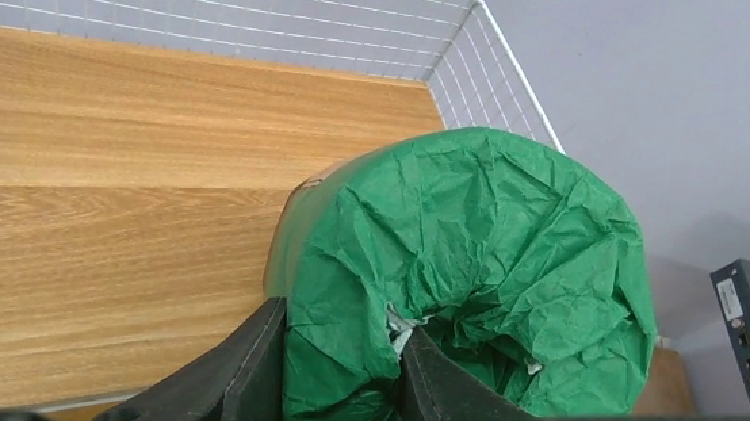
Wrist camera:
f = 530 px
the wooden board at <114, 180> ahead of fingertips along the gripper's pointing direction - 4.1 in.
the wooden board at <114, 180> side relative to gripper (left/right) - Left.
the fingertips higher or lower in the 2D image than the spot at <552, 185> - Lower.
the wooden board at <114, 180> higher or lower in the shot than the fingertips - Higher.
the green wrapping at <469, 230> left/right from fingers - 1.2 in right.
